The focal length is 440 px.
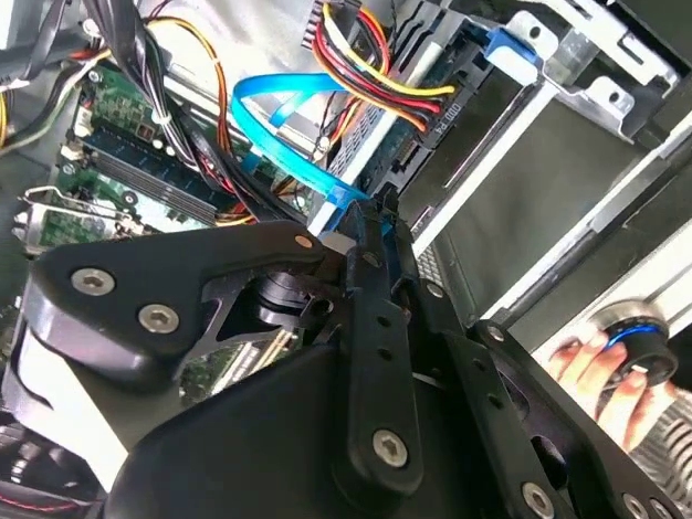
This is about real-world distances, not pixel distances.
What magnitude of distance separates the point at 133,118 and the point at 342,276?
0.243m

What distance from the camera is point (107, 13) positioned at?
16.4 cm

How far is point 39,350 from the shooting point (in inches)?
2.61

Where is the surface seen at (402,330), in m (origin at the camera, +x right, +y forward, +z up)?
(0.012, 0.091, -0.015)

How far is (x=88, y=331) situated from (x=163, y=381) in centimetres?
1.3

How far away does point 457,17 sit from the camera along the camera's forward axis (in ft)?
0.484

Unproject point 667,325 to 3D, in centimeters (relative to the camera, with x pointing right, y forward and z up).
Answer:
(28.6, 38.7, -5.9)

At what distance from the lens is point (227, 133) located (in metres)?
0.257

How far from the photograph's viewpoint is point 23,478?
0.925 ft

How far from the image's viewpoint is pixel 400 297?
0.129m

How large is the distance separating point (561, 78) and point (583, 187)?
2.55 inches

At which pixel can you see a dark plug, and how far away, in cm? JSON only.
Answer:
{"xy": [438, 116], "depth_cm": 14.3}

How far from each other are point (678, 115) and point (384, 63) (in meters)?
0.114

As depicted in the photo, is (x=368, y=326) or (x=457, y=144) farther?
(x=457, y=144)

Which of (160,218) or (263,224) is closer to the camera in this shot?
(263,224)

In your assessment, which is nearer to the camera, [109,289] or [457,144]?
[109,289]

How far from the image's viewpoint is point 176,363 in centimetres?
6.7

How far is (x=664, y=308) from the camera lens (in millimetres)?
401
